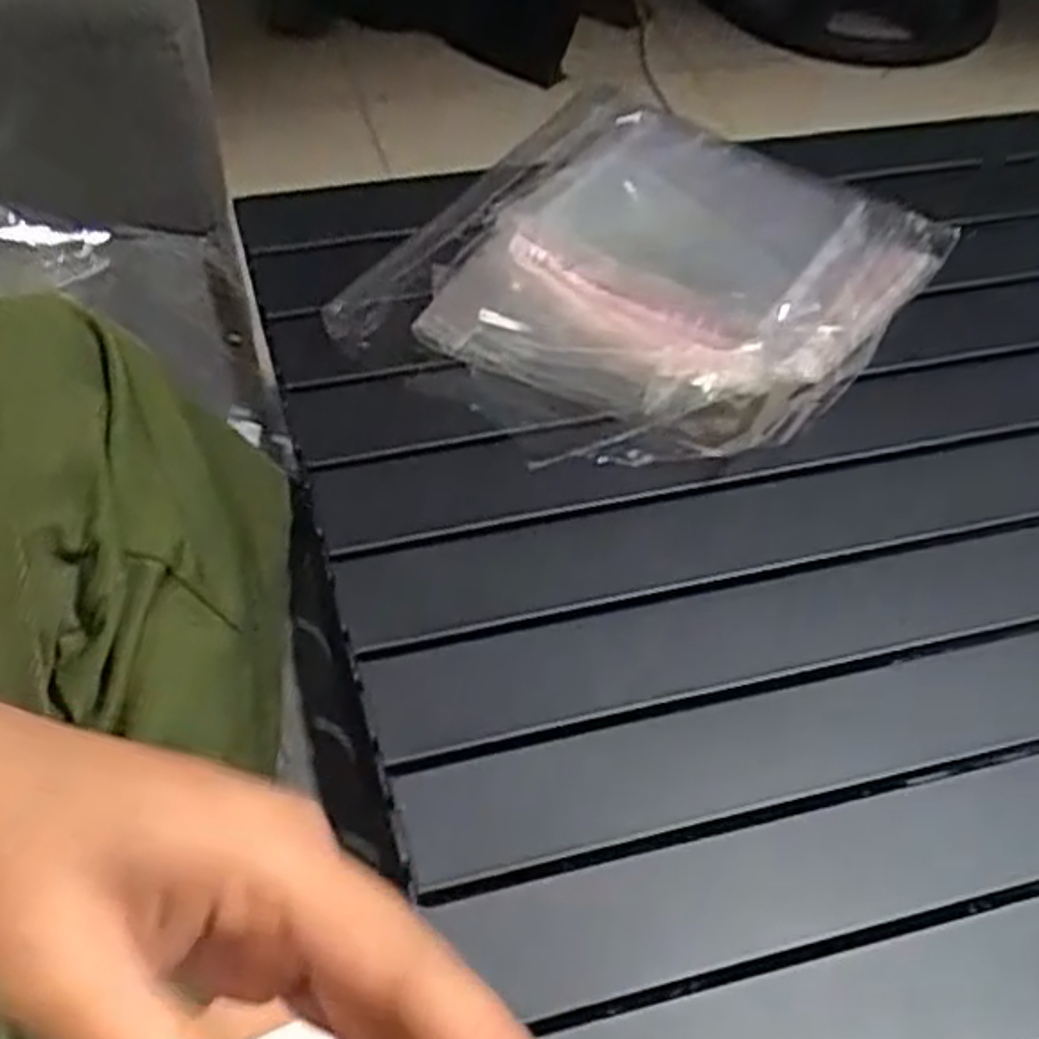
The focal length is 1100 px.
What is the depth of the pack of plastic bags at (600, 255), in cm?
64.1
